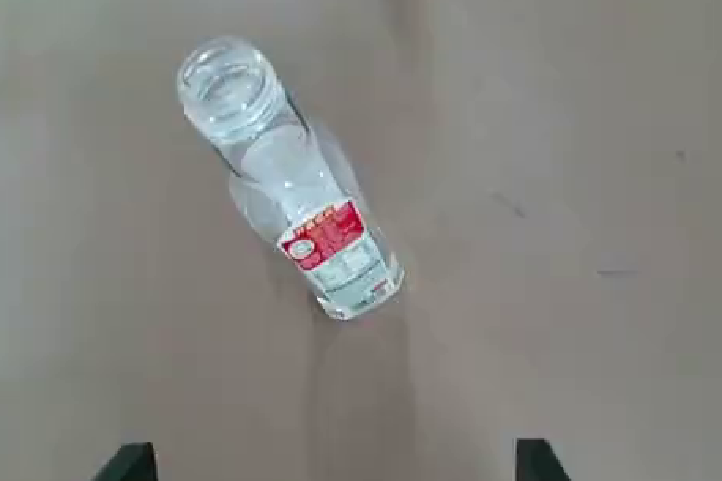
what correction lines the end effector up with the label? horizontal and vertical
1. left 16 millimeters, then up 27 millimeters 2. left 16 millimeters, then down 27 millimeters
1
how far do the fingers have to go forward to get to the label
1. 304 millimeters 2. 167 millimeters
2
